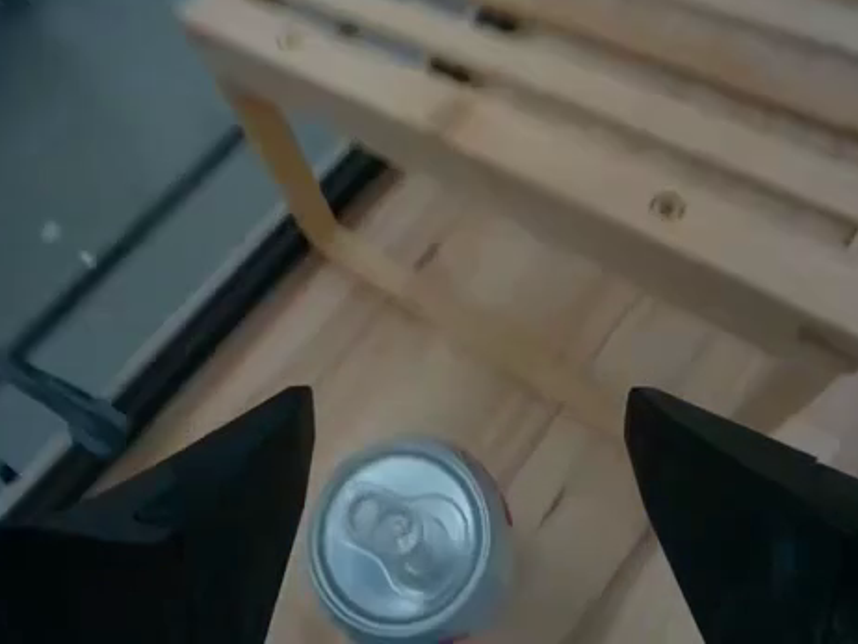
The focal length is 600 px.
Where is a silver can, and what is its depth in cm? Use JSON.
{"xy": [409, 539], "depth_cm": 16.6}
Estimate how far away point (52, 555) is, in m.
0.041
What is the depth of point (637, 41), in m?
0.179
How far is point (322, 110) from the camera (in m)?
0.211
